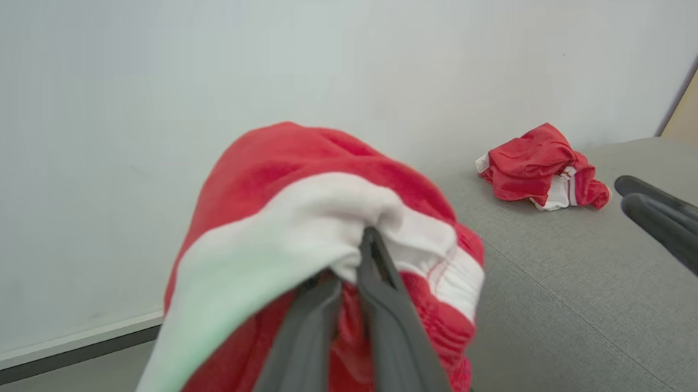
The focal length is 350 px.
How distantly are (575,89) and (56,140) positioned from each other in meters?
1.176

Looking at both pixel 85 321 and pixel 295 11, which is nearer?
pixel 295 11

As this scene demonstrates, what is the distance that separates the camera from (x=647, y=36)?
103.7cm

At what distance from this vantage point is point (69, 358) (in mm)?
601

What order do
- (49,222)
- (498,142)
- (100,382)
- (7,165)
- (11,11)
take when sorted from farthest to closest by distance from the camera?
(498,142) > (100,382) > (49,222) > (7,165) > (11,11)

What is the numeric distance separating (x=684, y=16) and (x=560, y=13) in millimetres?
677

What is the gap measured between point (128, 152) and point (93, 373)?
0.429 metres

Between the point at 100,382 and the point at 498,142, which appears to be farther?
the point at 498,142

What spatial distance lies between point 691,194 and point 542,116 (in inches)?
16.75

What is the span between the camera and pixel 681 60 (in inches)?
48.55

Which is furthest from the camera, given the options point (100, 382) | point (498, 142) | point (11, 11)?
point (498, 142)

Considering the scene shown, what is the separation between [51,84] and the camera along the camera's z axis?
1.364 ft

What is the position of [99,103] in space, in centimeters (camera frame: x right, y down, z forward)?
(-33.2, -12.4, 45.1)

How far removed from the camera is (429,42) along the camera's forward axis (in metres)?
0.667

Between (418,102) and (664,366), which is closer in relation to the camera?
(664,366)

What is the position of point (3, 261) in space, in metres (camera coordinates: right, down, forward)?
(-0.509, 0.096, 0.477)

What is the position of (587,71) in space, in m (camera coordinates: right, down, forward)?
(0.658, -0.344, 0.964)

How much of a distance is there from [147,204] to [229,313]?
55.5cm

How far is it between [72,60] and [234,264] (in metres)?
0.493

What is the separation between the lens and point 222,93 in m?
0.525

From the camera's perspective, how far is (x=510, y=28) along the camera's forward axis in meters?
0.748

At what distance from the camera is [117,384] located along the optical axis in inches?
23.09

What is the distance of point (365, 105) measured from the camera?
664 millimetres
